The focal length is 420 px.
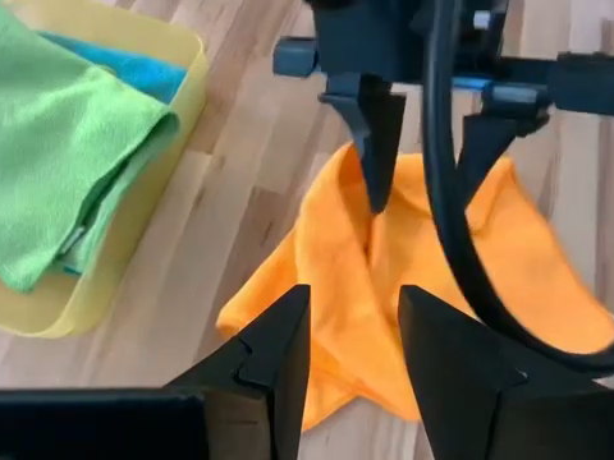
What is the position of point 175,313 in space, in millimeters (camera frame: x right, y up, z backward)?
(-103, -66, -331)

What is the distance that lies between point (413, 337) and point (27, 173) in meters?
0.31

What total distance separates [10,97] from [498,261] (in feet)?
1.27

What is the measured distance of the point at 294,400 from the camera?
7.8 centimetres

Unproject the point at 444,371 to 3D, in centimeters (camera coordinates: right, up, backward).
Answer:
(2.6, -2.6, -7.6)

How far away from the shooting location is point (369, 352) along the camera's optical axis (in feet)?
0.91

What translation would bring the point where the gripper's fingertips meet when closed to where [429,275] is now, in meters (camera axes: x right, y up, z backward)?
(0.080, -0.015, -0.208)

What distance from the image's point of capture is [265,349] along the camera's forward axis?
7.0 cm

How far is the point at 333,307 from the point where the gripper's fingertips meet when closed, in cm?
17.6

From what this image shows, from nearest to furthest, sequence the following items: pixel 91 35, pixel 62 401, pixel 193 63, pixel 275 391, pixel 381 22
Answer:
pixel 62 401 → pixel 275 391 → pixel 381 22 → pixel 193 63 → pixel 91 35

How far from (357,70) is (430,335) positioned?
171mm

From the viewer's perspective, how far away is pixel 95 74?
0.32m

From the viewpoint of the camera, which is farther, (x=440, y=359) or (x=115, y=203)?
(x=115, y=203)

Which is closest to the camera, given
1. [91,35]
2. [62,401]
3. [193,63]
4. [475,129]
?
[62,401]

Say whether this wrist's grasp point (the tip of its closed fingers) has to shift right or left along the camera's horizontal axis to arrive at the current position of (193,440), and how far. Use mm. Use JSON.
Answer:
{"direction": "left", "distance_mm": 24}

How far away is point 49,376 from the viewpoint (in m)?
0.31

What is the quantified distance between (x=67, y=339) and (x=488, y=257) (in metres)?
0.33

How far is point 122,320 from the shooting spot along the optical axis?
32.7cm

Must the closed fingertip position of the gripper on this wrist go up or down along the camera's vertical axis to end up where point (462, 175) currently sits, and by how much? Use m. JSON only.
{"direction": "up", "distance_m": 0.053}

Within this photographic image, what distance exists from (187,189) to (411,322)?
30.6 centimetres

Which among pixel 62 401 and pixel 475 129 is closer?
pixel 62 401

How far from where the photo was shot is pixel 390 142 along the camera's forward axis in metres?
0.26

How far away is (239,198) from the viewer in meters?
0.36

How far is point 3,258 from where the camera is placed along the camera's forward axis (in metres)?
0.28

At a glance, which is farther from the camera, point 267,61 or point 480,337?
point 267,61

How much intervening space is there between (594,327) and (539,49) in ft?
0.99

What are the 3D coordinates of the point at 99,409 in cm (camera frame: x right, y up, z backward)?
(-1.7, -1.5, -3.5)
